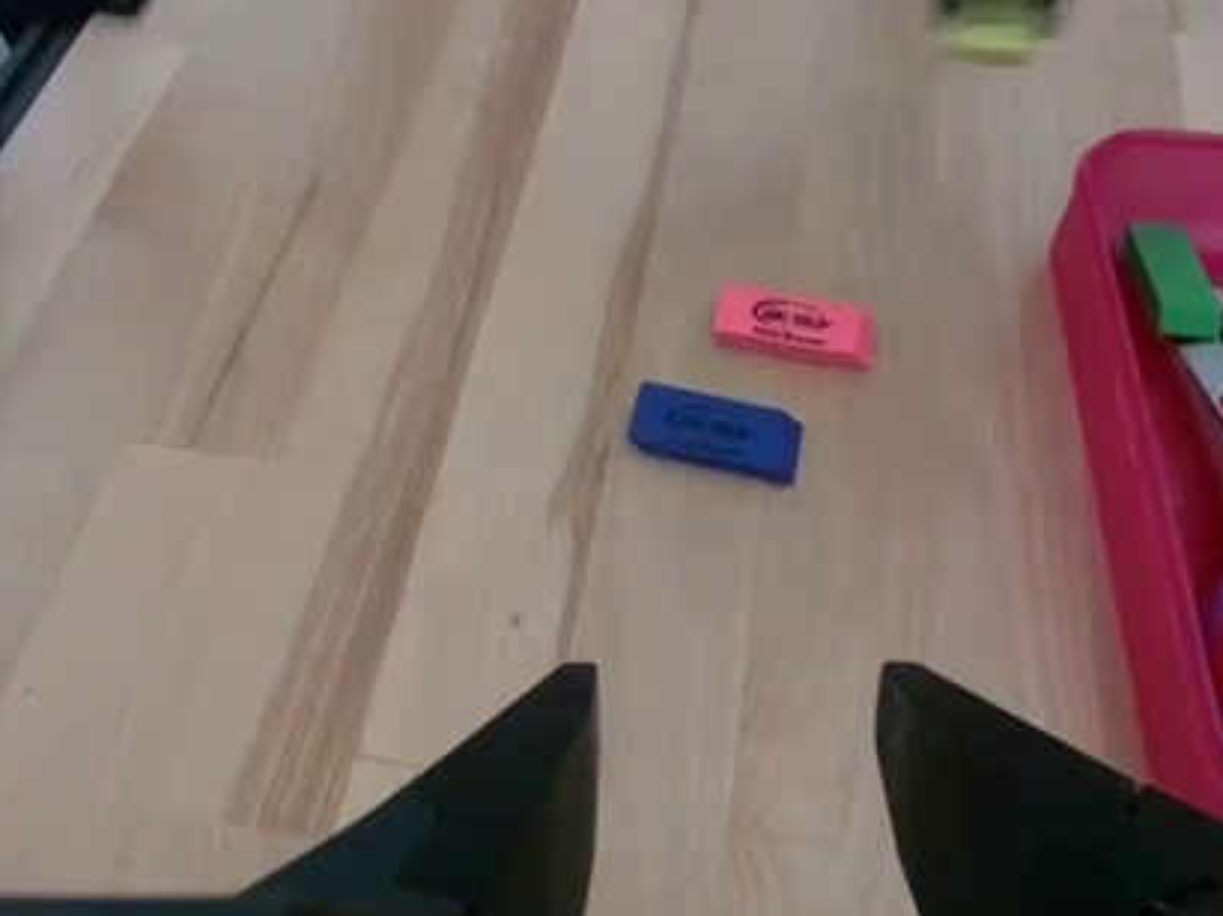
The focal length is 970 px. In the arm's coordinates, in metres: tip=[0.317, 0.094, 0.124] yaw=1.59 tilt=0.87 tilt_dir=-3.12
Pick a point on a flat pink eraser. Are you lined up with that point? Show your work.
Flat pink eraser: at (794, 323)
Where the gripper would land if lowered vertically: (692, 894)
Error right in the image ≈ 0.035 m
Error up in the image ≈ 0.167 m
Image right, in the arm's axes = (cos(yaw), sin(yaw)) = (cos(1.59), sin(1.59)) = (-0.019, 1.000)
Image up, in the arm's axes = (-sin(yaw), cos(yaw)) = (-1.000, -0.019)
Move = error right × image right + error up × image up = 0.035 × (-0.019, 1.000) + 0.167 × (-1.000, -0.019) = (-0.168, 0.032) m
Target = tip + move = (0.317, 0.094) + (-0.168, 0.032) = (0.149, 0.126) m
Distance to move = √((-0.168)² + 0.032²) = 0.171 m
Lined up (within 0.02 m)? 0.171 ≥ 0.02, so no
